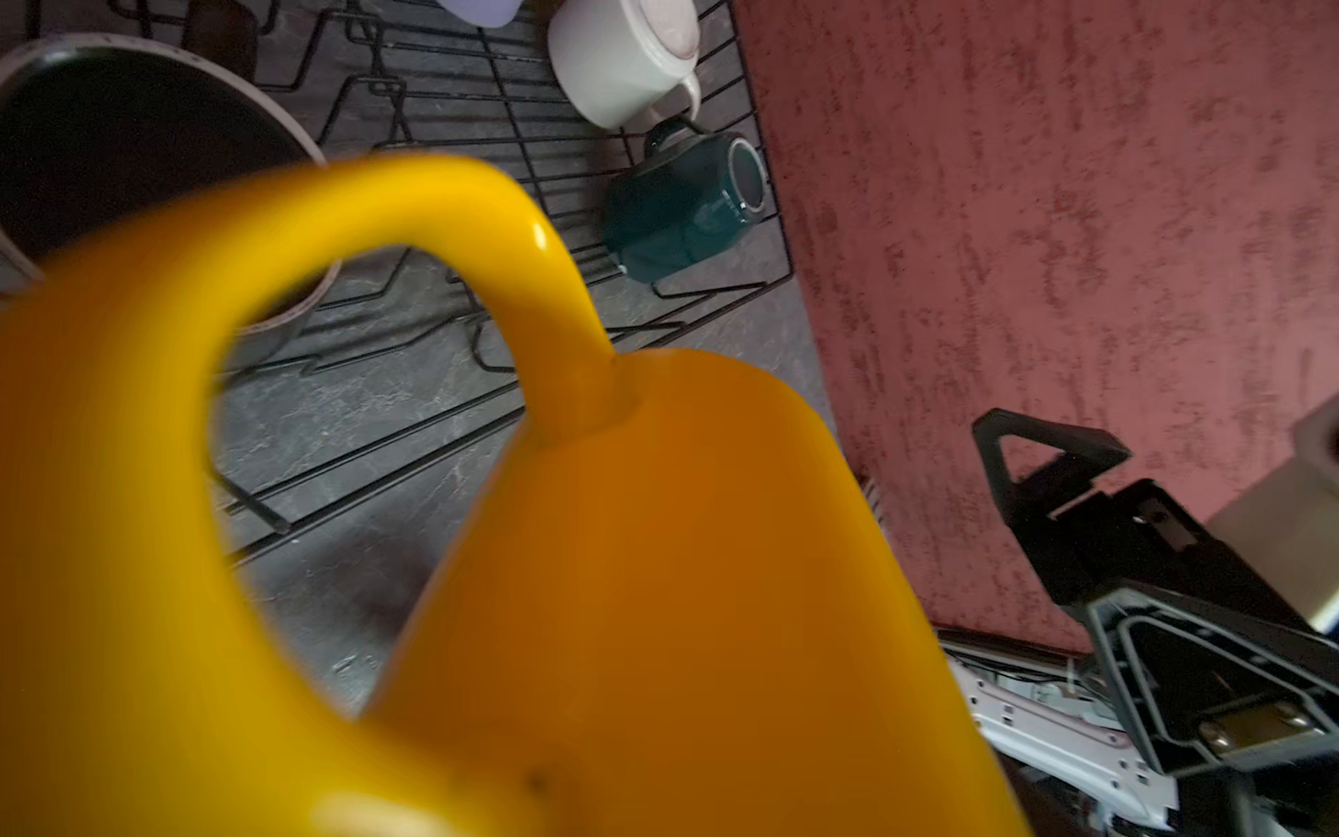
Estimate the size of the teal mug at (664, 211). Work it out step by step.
Actual size ~ 12.2 cm
Edges: (615, 257), (745, 138)
Size in the image = sqrt((745 - 615)**2 + (257 - 138)**2) = 176 px
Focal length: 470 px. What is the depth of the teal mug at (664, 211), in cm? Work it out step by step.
Distance = focal length * actual size / size in the image = 470 * 12.2 / 176 = 32.6 cm
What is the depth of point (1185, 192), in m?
0.451
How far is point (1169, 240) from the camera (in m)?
0.470
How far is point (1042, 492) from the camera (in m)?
0.255
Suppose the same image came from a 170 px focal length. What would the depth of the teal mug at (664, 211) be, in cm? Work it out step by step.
Distance = focal length * actual size / size in the image = 170 * 12.2 / 176 = 11.8 cm
